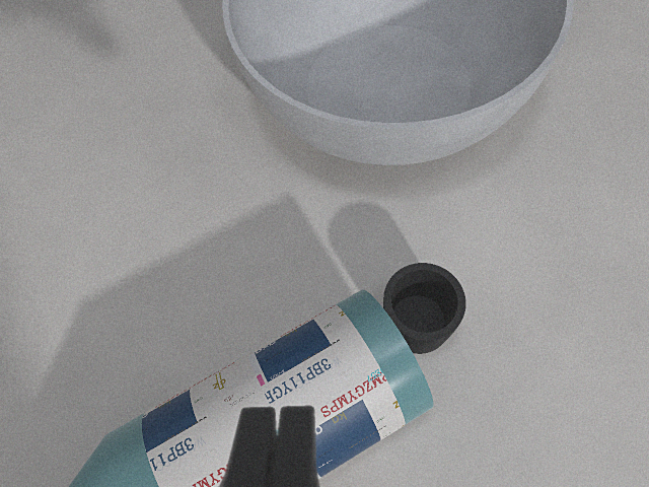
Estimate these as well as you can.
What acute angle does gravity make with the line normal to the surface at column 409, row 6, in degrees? 44
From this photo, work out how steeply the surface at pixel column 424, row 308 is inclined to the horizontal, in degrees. 0
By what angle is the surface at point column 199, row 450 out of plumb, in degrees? 88
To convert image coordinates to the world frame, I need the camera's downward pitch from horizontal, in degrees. 65
